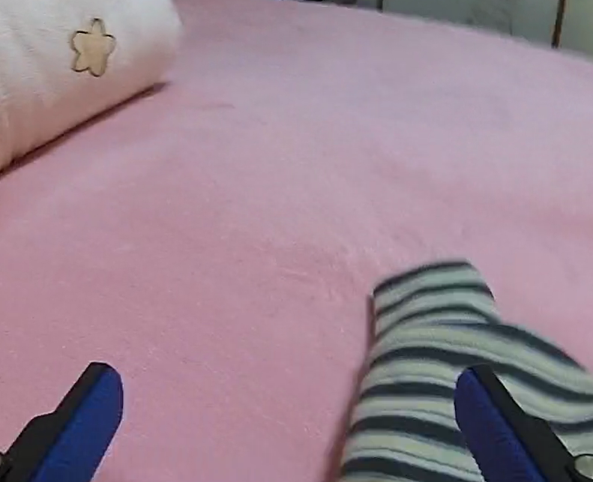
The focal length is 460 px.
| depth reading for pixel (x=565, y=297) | 29.8 centimeters |
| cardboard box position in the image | not in frame |
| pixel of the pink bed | (x=286, y=186) |
